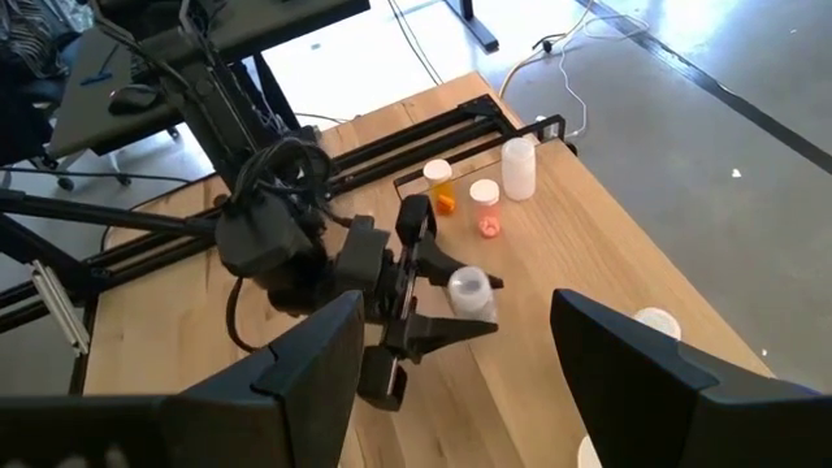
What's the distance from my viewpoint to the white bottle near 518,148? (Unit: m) 0.409 m
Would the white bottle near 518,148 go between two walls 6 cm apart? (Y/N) Y
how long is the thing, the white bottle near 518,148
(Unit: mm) 64 mm
